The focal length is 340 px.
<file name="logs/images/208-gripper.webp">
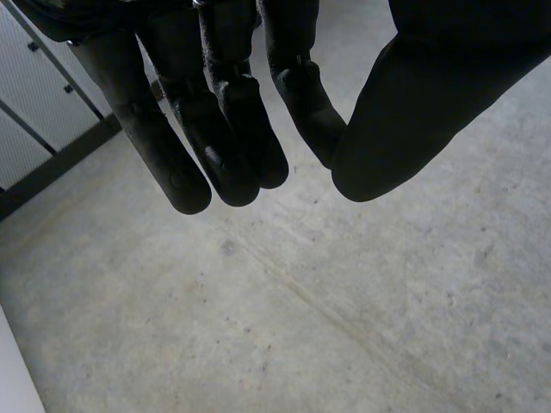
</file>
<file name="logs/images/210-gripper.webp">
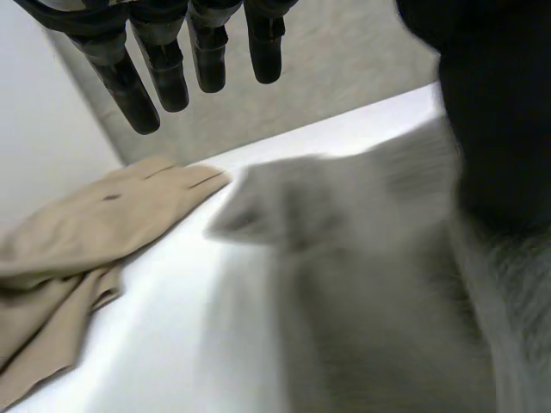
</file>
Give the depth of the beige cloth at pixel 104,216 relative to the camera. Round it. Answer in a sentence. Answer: The beige cloth at pixel 104,216 is at a depth of 37cm.
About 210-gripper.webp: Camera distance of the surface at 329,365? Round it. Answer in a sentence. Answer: The surface at 329,365 sits 17cm from the camera.
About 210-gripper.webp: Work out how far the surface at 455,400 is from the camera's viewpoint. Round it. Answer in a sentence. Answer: The range from the camera to the surface at 455,400 is 13cm.
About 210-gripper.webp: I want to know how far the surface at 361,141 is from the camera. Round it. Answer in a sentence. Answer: Relative to the camera, the surface at 361,141 sits at a depth of 44cm.
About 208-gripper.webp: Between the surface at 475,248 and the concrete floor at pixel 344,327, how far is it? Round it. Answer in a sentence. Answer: distance from the concrete floor at pixel 344,327 to the surface at 475,248 is roughly 34cm
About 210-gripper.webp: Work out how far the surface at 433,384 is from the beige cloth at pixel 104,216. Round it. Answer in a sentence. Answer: In the real scene, the surface at 433,384 and the beige cloth at pixel 104,216 are separated by 35cm, point to point.
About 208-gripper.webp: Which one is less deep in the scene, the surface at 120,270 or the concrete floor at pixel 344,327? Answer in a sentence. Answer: In the depth comparison of the surface at 120,270 and the concrete floor at pixel 344,327, the closer one is the concrete floor at pixel 344,327.
